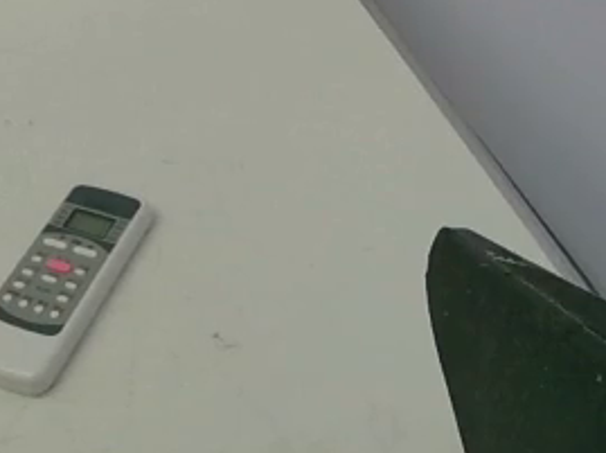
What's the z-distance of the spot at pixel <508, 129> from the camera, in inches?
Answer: 23.0 inches.
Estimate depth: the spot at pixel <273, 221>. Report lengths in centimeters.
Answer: 51.6 centimeters.
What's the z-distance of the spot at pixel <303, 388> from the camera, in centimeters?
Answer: 44.4 centimeters.
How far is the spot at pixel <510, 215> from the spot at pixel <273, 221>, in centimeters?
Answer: 13.2 centimeters.
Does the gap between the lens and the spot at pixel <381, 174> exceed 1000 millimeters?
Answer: Nope.
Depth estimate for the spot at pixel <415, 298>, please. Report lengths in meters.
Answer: 0.482 meters.
